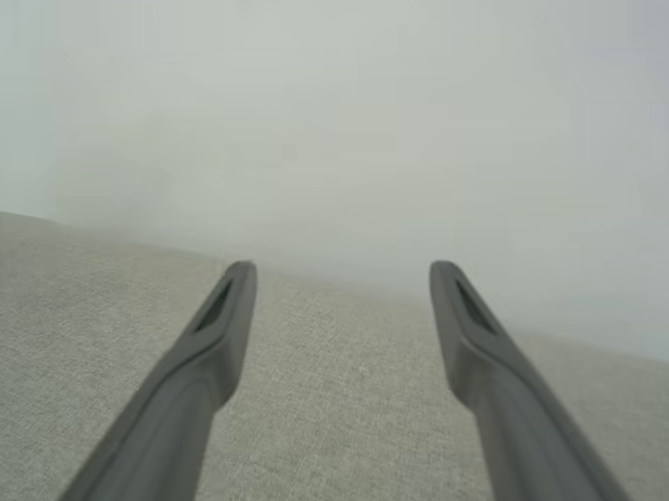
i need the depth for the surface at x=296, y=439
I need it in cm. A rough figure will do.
22 centimetres
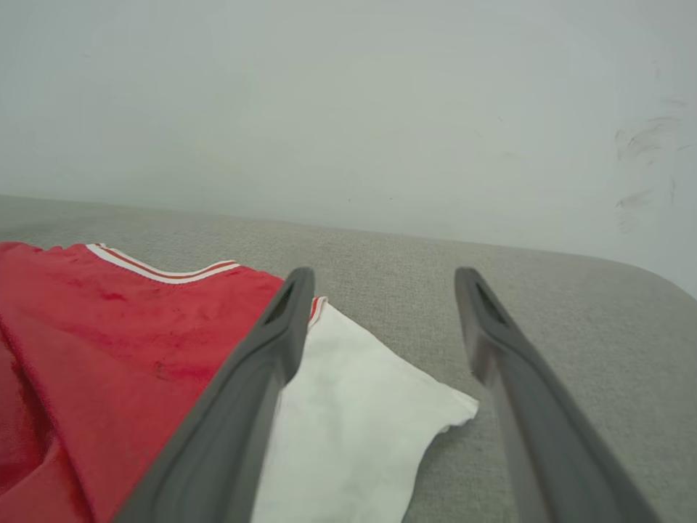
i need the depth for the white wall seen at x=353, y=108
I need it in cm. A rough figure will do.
51 centimetres
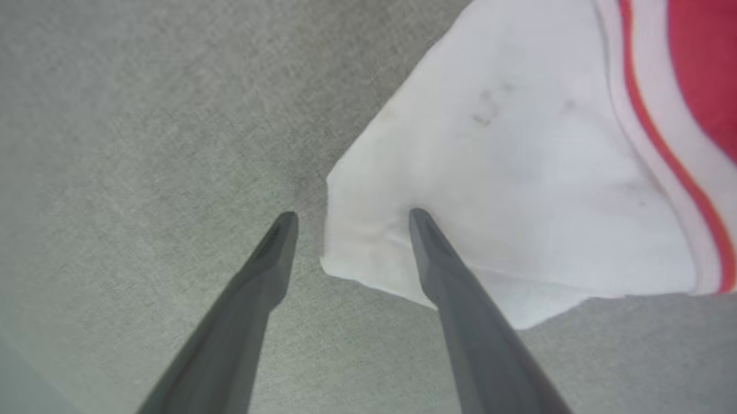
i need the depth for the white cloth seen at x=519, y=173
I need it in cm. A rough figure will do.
10 centimetres
